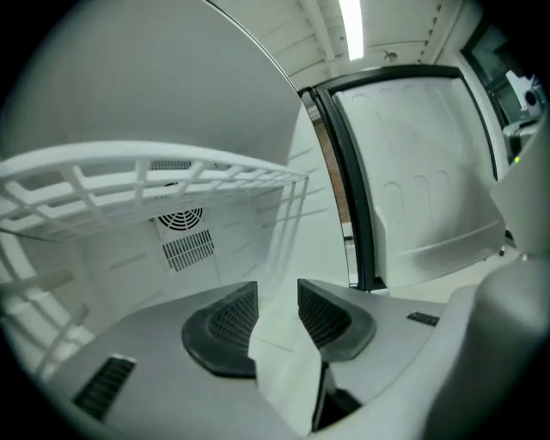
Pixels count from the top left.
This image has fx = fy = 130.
The distance between the lens and point column 361, row 225 is 23 centimetres.
The distance between the lens and point column 190, row 251 is 19 centimetres.
The distance between the lens and point column 327, row 235 is 26 centimetres.
The distance between the lens and point column 371, row 231 is 22 centimetres.
The distance between the lens and point column 345, row 143 is 20 centimetres.
The distance between the lens and point column 309, row 223 is 28 centimetres.
